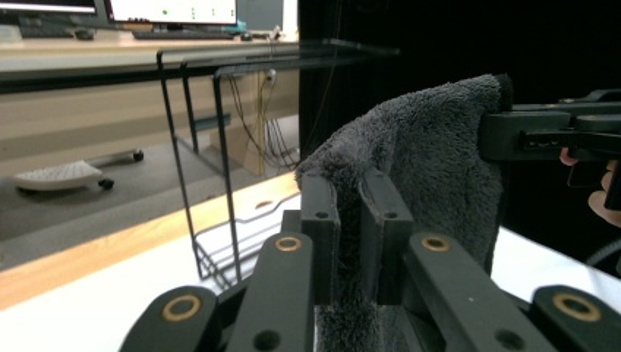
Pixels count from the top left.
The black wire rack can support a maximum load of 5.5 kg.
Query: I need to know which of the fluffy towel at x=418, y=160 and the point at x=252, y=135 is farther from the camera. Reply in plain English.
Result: The point at x=252, y=135.
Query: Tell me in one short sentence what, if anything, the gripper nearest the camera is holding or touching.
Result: It is holding a dark grey, fluffy cloth between its fingers.
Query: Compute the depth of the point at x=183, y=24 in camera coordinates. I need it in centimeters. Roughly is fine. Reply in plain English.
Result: Around 159 centimetres.
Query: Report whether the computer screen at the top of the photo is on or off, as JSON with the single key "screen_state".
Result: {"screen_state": "on"}
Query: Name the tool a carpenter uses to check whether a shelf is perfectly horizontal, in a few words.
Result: A spirit level
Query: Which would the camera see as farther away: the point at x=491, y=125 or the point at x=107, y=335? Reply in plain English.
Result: The point at x=107, y=335, it's more distant.
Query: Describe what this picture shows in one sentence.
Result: A gripper's black fingers hold a fluffy dark grey cloth above a white surface, with a black wire rack, another gripper and a desk with monitors beyond.
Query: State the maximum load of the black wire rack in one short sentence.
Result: The black wire rack can support at most 5.5 kg.
